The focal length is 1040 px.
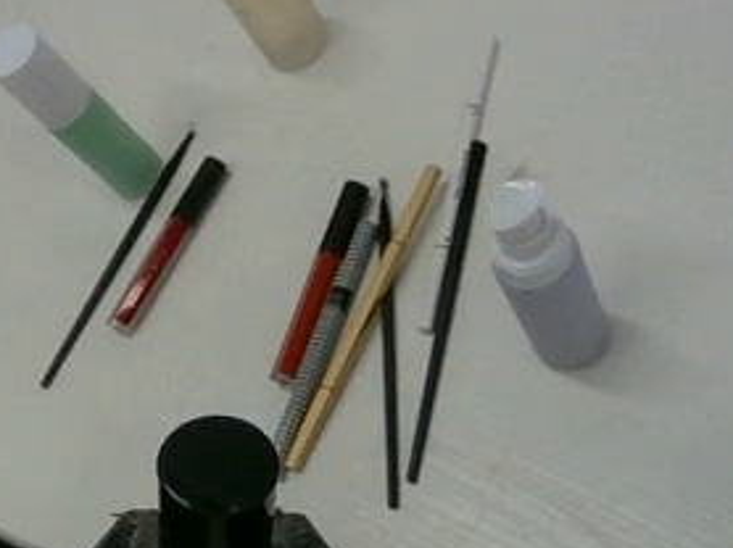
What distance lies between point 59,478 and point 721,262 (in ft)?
1.04

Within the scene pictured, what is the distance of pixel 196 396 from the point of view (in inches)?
19.51

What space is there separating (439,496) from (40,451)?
213mm

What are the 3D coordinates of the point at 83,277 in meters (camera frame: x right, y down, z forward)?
(-0.154, 0.002, 0.555)

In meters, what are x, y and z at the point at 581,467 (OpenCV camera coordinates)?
(0.083, 0.076, 0.417)

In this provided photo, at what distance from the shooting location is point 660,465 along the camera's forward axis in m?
0.41

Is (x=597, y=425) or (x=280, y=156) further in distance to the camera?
(x=280, y=156)

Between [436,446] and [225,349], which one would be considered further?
[225,349]

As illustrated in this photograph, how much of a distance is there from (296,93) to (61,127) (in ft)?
0.41

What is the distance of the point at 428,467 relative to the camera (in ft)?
1.44

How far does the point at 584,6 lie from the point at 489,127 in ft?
0.24

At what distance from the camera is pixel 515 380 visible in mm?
443

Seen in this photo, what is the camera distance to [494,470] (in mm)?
428

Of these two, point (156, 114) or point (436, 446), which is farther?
point (156, 114)

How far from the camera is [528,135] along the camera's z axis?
49.6 cm

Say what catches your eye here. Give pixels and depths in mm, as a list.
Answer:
- tan stick (367, 320): 474 mm

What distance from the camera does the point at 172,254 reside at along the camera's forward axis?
535 mm

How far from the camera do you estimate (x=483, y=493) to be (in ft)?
1.39
